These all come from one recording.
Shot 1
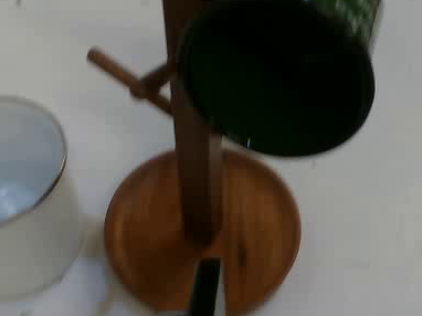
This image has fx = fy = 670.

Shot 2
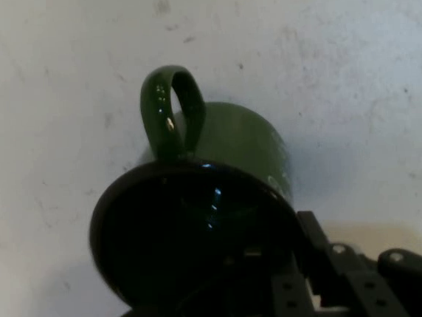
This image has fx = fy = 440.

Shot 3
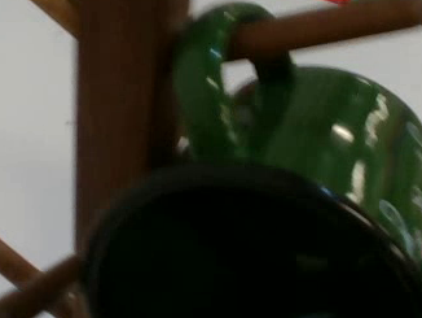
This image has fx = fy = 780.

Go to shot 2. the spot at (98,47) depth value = 29.3 centimeters
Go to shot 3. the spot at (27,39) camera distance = 68.6 centimeters
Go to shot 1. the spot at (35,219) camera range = 44.4 centimeters
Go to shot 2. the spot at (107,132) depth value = 29.6 centimeters
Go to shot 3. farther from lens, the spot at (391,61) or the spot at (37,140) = the spot at (391,61)
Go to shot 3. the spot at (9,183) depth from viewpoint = 55.9 centimeters
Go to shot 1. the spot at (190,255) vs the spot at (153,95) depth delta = 13.1 centimeters
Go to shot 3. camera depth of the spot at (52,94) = 63.6 centimeters
